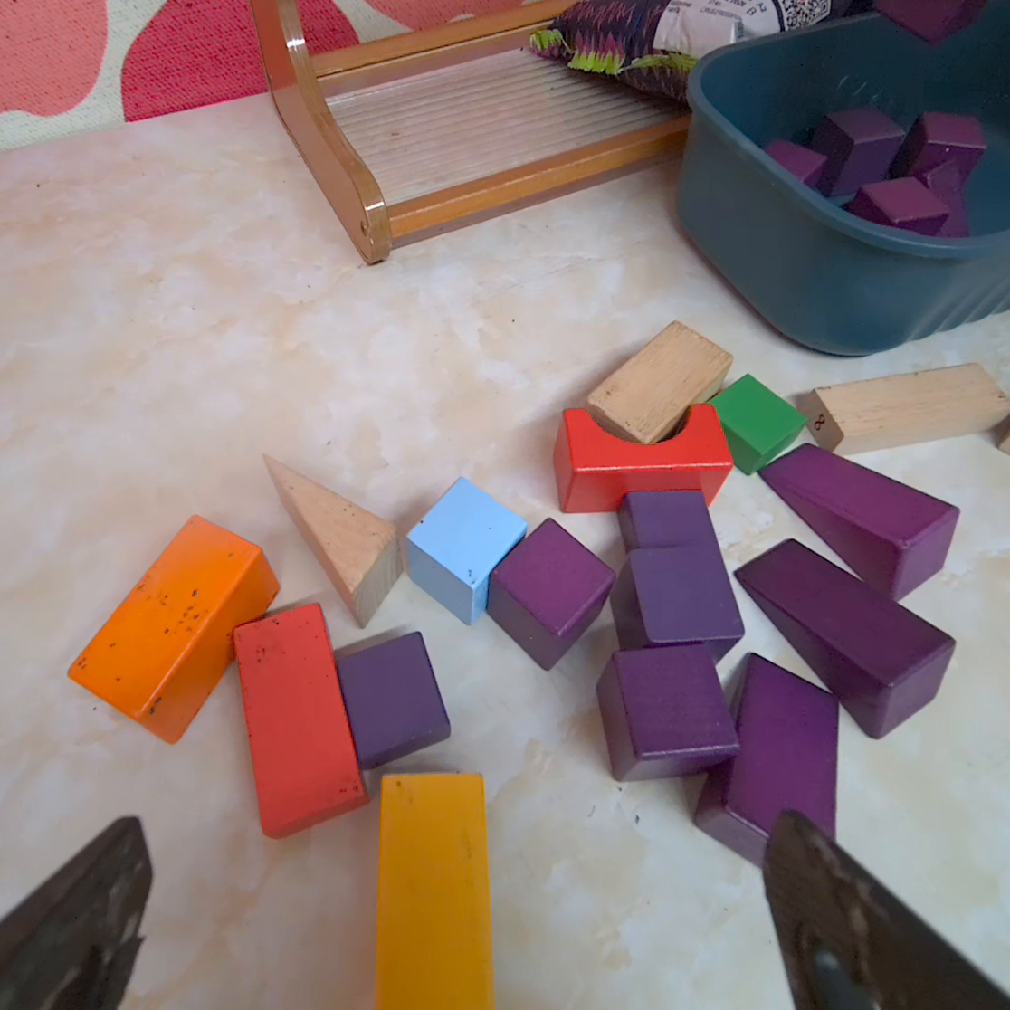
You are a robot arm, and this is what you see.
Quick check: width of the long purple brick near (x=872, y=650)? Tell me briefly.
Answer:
Looks like 0.032m.
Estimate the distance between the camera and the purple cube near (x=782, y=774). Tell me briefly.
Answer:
0.172m from the camera.
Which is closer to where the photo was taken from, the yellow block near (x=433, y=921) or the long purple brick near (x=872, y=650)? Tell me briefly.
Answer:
Should be the yellow block.
